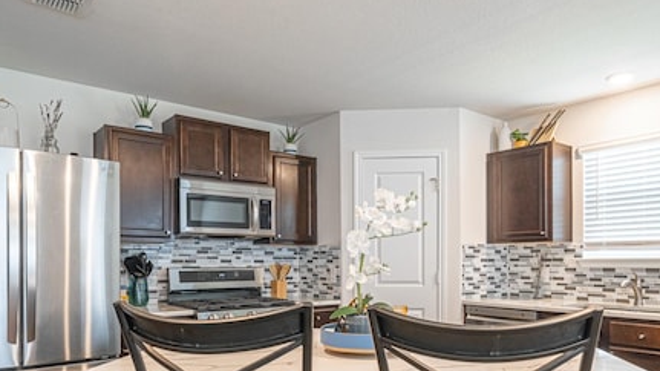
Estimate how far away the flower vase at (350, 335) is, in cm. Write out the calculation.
Opposite edges: (319, 336), (372, 336)
Physical span ≈ 18.0 cm
Span in pixels = 372 - 319 = 53 px
Focal length ≈ 480 px
Distance = focal length * physical span / span in pixels = 480 * 18.0 / 53 = 163.0 cm
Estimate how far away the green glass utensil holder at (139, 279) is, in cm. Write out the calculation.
Opposite edges: (136, 253), (143, 307)
Physical span ≈ 39.4 cm
Span in pixels = sqrt((143 - 136)^2 + (307 - 253)^2) = 54 px
Distance = focal length * physical span / span in pixels = 480 * 39.4 / 54 = 350.2 cm
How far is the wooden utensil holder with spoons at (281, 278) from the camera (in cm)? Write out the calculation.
Opposite edges: (281, 262), (276, 298)
Physical span ≈ 32.9 cm
Span in pixels = sqrt((281 - 276)^2 + (298 - 262)^2) = 36 px
Distance = focal length * physical span / span in pixels = 480 * 32.9 / 36 = 438.7 cm
